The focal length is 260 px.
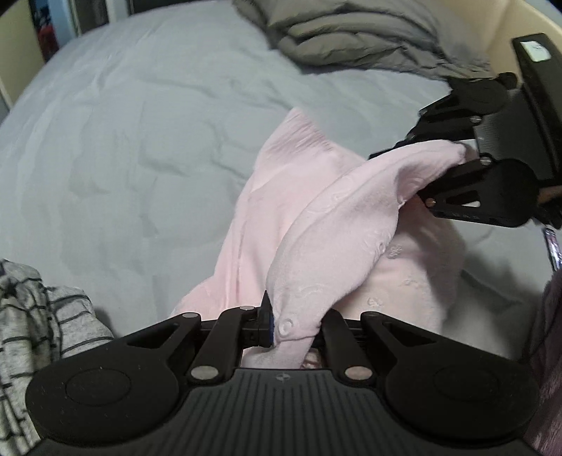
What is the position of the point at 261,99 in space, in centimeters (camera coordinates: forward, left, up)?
(41.4, 3.6, 23.5)

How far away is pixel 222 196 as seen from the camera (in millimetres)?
307

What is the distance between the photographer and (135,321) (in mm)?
226

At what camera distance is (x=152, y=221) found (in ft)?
0.925

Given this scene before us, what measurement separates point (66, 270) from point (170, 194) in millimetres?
170

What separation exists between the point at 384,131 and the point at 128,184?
0.423m

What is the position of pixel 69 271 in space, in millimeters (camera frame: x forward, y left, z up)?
(238, 258, -46)

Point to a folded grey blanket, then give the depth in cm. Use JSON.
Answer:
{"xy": [351, 31], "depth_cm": 47.9}

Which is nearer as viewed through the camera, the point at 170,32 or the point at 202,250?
the point at 202,250

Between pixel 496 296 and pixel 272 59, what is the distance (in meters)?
0.642

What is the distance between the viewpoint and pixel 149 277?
250 millimetres

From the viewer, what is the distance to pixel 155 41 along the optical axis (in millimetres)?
567

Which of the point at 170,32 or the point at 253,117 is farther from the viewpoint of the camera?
the point at 170,32

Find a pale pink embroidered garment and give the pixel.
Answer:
(309, 224)

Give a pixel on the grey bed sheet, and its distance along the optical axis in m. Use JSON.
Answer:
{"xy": [140, 140], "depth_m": 0.346}

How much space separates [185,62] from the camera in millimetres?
482

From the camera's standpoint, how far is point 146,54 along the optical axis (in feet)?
1.691

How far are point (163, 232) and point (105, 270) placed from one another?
8.4 centimetres

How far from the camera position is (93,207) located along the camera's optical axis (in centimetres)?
28.3

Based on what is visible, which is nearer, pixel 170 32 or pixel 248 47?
pixel 248 47
